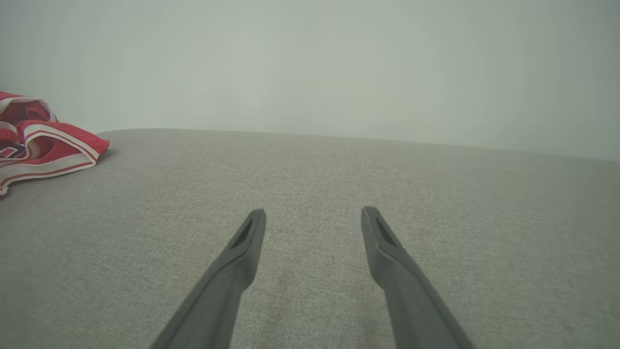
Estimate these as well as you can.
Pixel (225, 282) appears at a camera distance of 2.8 inches.
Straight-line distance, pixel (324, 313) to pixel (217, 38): 23.3 inches.
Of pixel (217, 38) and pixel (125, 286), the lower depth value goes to pixel (125, 286).
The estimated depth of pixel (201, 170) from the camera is 11.3 inches.
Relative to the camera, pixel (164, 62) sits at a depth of 23.0 inches.
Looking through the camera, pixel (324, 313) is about 5.5 inches away.
